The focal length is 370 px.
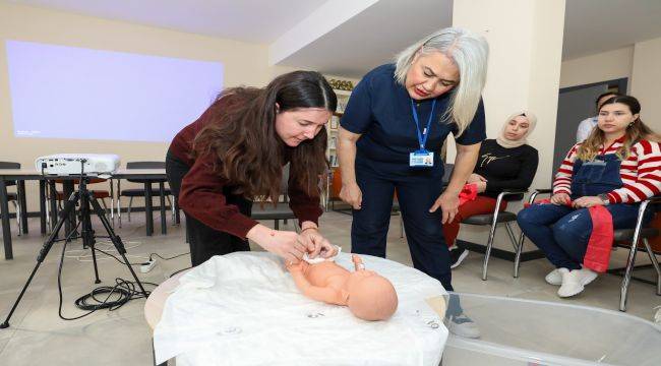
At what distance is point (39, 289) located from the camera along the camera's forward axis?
2.17m

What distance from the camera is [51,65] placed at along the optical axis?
15.9 ft

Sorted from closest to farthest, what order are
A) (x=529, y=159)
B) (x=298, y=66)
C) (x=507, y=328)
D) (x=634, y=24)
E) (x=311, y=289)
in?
(x=311, y=289) → (x=507, y=328) → (x=529, y=159) → (x=634, y=24) → (x=298, y=66)

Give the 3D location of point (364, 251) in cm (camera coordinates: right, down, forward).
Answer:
(14, 29, 158)

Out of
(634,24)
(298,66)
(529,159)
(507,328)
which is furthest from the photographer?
(298,66)

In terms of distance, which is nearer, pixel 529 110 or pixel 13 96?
pixel 529 110

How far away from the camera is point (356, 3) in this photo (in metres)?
3.93

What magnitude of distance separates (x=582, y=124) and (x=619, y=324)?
2.36 m

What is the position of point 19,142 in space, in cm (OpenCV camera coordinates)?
(-400, -52, 479)

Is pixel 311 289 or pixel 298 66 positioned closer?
pixel 311 289

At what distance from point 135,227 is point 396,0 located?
3.69m

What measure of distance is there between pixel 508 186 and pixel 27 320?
2842 millimetres

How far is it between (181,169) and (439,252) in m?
1.07

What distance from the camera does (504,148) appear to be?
268 centimetres

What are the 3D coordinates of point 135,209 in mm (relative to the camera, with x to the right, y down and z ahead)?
(-2821, 390, 5387)

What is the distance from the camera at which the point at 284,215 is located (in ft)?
8.96

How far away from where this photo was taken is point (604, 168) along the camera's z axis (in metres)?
2.26

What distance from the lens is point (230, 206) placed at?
104 cm

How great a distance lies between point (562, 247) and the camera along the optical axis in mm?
2197

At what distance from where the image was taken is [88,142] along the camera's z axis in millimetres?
5082

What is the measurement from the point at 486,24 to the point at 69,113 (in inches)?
203

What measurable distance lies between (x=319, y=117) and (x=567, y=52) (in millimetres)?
5997

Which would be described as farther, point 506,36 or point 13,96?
point 13,96
